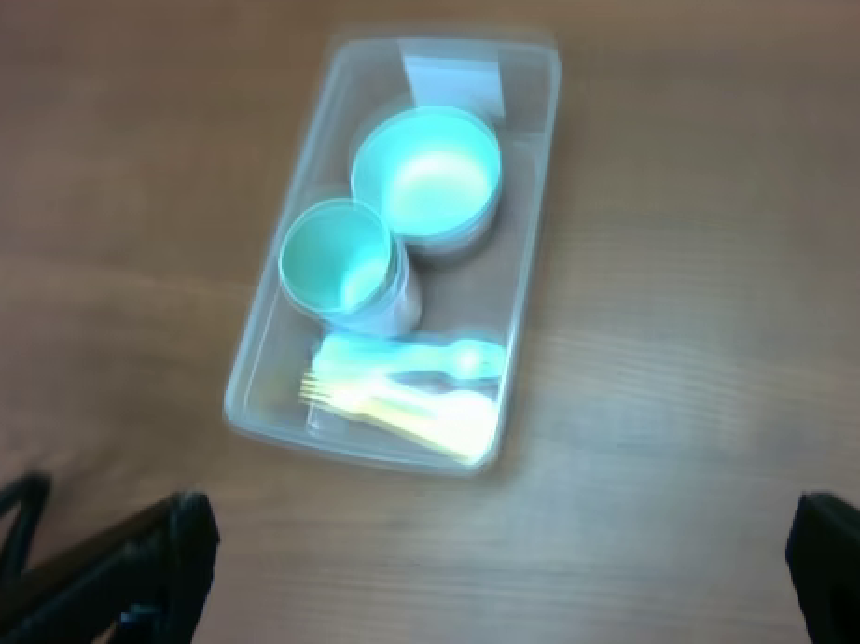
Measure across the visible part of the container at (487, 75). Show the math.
Physical size ≈ 33.6 cm
Edge pixels: (357, 460), (434, 35)
Size in pixels = √((434 − 357)² + (460 − 35)²) = 432 px
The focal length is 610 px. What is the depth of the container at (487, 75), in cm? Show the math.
Distance from the camera = focal length × physical size ÷ size in pixels = 610 × 33.6 ÷ 432 = 47.4 cm
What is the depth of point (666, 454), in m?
0.438
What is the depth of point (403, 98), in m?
0.540
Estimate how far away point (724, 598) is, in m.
0.401
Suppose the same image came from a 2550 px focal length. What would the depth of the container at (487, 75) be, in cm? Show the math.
Distance from the camera = focal length × physical size ÷ size in pixels = 2550 × 33.6 ÷ 432 = 198.3 cm
